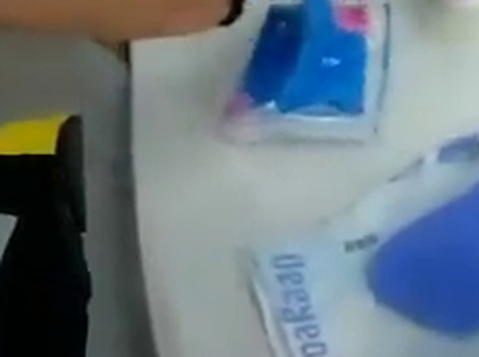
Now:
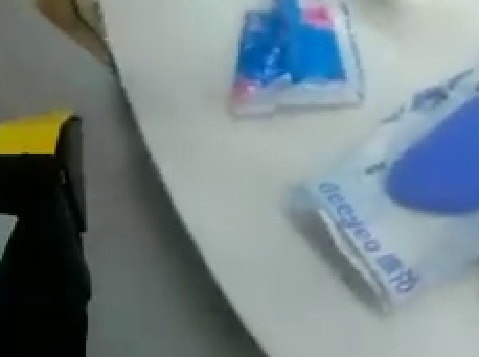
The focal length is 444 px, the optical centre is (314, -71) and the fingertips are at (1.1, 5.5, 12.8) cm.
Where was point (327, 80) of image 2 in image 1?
[331, 110]
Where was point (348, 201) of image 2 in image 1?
[306, 285]
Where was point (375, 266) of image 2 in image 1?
out of view
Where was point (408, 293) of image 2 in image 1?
out of view
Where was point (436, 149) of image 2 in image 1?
[447, 228]
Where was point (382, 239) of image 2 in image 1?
[332, 342]
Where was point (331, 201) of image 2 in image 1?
[282, 282]
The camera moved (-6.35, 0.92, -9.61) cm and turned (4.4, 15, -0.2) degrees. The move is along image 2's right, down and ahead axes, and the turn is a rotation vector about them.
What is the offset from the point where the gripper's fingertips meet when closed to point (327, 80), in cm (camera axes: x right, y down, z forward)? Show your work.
Same point in image 1: (331, 110)
Lens distortion: large, but it has little effect on this depth
Without the rotation = (331, 110) rotated by (-4.4, -15, 0.2) degrees = (211, 156)
Shift in x = 211 - 327 = -116 px
Pixels from centre = 211 - 314 = -103 px
Depth = (focal length * move right - pixels from centre * move ahead) / shift = (444 * (-6.35) - (-103) * (-9.61)) / (-116) = (-2819.4 - 989.83) / (-116) = -3809.23 / (-116) = 32.8 cm
Right of the camera ≈ 1.0 cm
Down from the camera ≈ 11.6 cm
From the fingertips = (right, down, depth) - fingertips = (1.0, 11.6, 32.8) - (1.1, 5.5, 12.8) = (-0.1, 6.1, 20.0) cm
Between the fingers? no
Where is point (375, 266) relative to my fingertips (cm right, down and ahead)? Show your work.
Same point in image 1: out of view, so can't triangulate
Depth ≈ 18.7 cm
Right of the camera ≈ 3.3 cm
Down from the camera ≈ 18.2 cm
From the fingertips = (right, down, depth) - fingertips = (3.3, 18.2, 18.7) - (1.1, 5.5, 12.8) = (2.2, 12.7, 5.9) cm
Between the fingers? no
